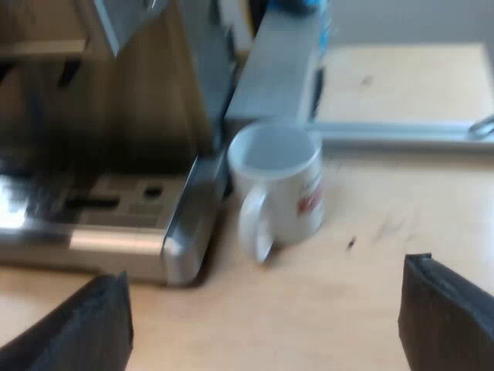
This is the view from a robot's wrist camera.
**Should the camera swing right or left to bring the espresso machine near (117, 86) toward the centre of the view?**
Left.

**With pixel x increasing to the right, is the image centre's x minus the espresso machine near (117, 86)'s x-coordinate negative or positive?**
Positive.

